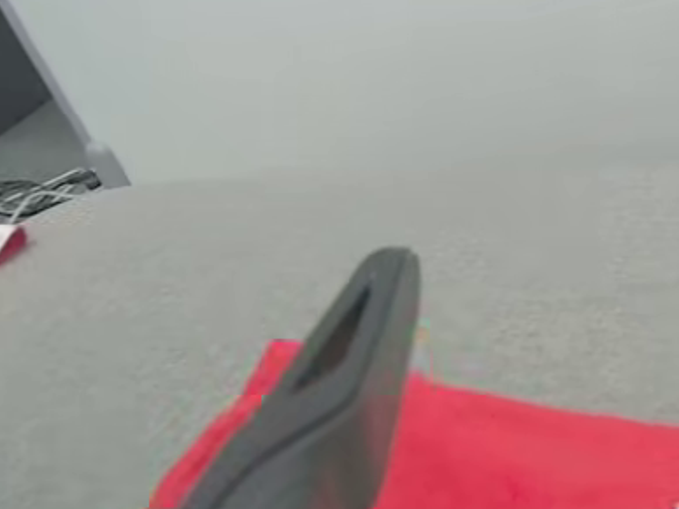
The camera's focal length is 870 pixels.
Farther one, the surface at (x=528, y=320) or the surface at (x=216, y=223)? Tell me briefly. That would be the surface at (x=216, y=223).
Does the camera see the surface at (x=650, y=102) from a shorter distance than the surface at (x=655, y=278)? no
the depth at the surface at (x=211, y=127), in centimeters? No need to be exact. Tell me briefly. The camera is 106 cm from the surface at (x=211, y=127).
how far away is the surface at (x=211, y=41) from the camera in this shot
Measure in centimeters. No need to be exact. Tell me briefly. I'd say 96 cm.
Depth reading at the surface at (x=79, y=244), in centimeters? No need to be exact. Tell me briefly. About 61 cm.
